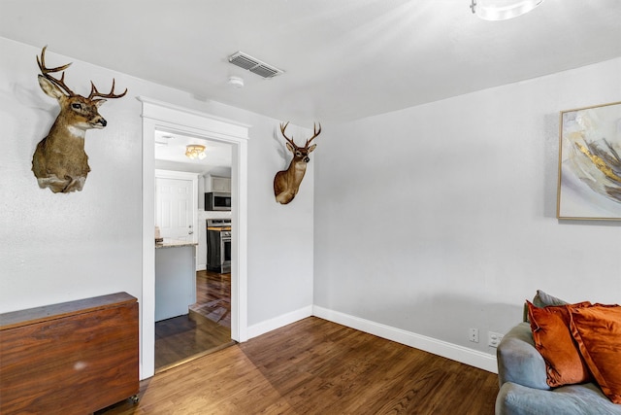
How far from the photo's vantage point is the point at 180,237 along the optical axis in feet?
21.6

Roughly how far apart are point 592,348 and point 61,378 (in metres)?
2.96

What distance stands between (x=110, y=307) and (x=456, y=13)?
279 cm

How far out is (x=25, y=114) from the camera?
6.48 feet

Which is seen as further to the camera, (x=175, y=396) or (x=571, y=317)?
(x=175, y=396)

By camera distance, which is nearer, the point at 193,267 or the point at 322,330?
the point at 322,330

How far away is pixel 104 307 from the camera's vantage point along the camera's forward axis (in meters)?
2.03

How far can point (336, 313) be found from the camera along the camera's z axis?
3.79 meters

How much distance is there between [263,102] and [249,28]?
1240mm

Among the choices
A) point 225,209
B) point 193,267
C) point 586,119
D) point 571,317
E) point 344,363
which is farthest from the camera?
point 225,209

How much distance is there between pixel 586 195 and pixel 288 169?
2657 mm

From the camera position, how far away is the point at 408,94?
9.23 feet

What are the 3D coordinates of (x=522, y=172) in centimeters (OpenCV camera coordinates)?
(174, -29, 248)

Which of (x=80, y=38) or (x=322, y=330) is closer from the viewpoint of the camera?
(x=80, y=38)

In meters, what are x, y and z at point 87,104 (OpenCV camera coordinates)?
(-1.48, -0.68, 2.00)

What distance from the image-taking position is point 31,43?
1.97 metres

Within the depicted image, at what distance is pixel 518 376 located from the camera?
150 centimetres

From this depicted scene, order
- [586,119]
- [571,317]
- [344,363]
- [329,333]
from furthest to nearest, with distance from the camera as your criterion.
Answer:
[329,333], [344,363], [586,119], [571,317]

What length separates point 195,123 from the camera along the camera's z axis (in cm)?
284

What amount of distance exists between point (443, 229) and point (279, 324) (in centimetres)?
214

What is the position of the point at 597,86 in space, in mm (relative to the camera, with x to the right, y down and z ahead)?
(2077, -871, 2189)

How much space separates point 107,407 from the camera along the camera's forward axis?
2.14 metres

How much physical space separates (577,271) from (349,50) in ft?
7.62
